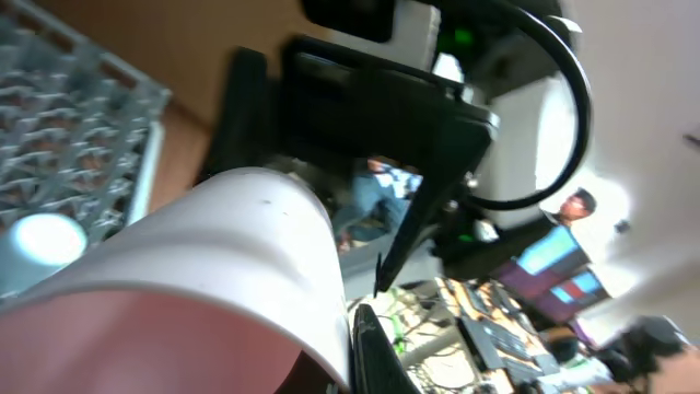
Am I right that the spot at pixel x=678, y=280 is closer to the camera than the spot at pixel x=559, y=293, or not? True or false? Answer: false
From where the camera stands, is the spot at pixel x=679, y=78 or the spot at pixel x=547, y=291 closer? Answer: spot at pixel x=547, y=291
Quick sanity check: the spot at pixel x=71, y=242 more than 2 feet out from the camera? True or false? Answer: false
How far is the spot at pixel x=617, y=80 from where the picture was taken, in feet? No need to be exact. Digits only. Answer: 11
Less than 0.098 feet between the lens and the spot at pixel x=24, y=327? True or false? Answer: false
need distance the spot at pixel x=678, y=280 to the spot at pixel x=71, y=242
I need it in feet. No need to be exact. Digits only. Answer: 21
